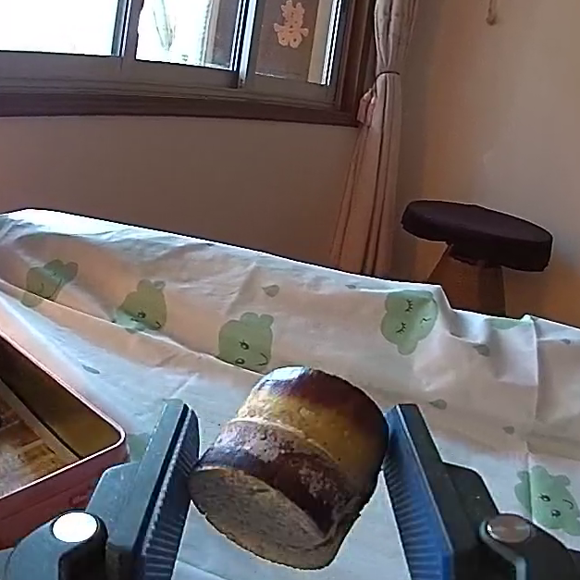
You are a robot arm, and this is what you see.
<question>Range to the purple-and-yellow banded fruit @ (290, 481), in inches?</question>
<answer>3.7in</answer>
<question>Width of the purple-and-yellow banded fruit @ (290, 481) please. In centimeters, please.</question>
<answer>3.1cm</answer>
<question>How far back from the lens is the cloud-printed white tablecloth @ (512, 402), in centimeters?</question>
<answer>36.9cm</answer>
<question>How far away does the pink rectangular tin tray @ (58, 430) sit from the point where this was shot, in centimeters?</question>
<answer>29.9cm</answer>
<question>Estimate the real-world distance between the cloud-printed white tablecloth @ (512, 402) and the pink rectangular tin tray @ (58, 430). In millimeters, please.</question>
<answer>298mm</answer>
